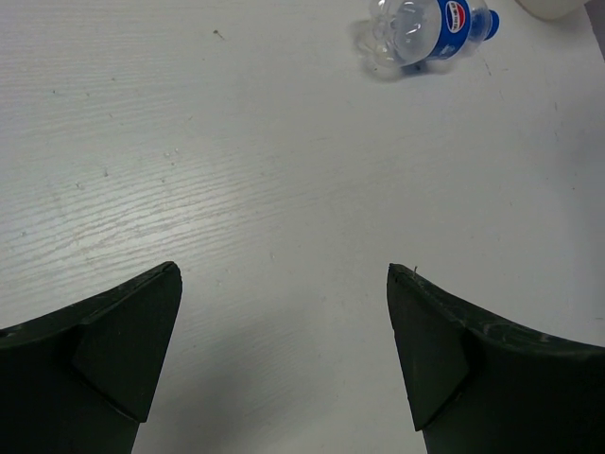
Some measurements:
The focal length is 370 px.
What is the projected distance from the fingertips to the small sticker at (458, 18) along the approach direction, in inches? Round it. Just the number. 11
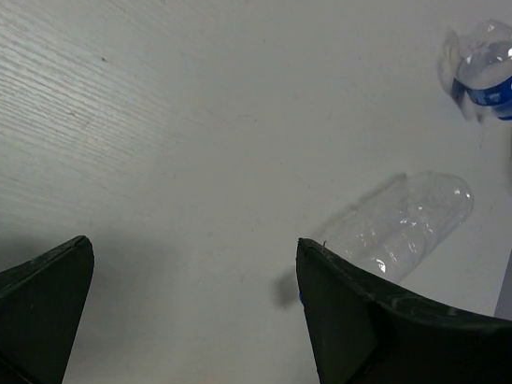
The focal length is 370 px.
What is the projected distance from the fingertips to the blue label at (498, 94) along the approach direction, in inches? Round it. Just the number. 11
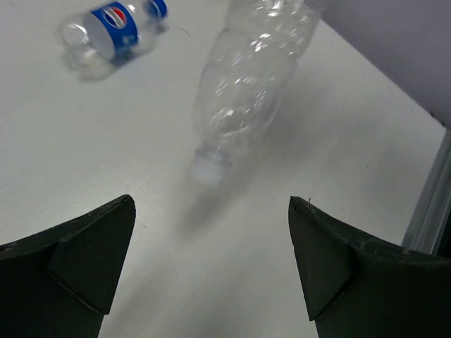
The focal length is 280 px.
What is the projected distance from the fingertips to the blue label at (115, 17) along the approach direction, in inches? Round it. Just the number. 11
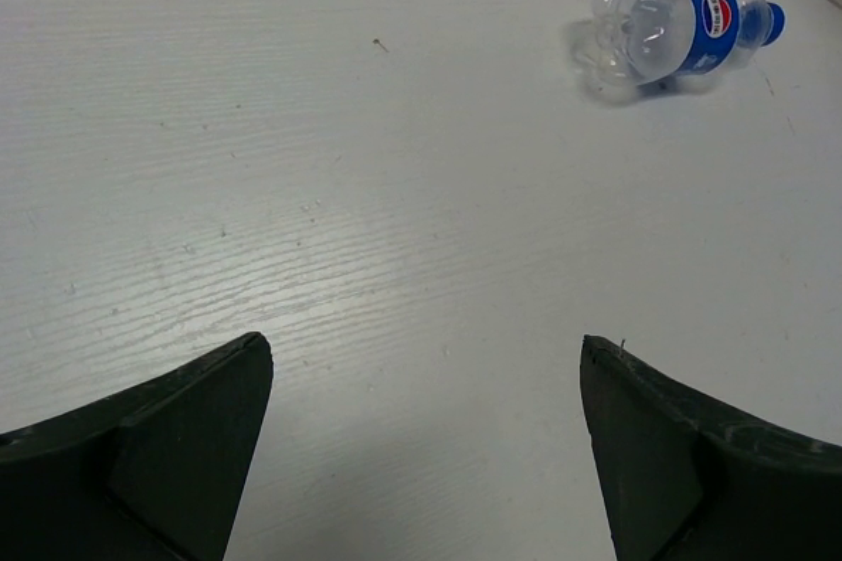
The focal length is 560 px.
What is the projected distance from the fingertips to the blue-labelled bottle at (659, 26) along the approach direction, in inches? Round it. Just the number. 10
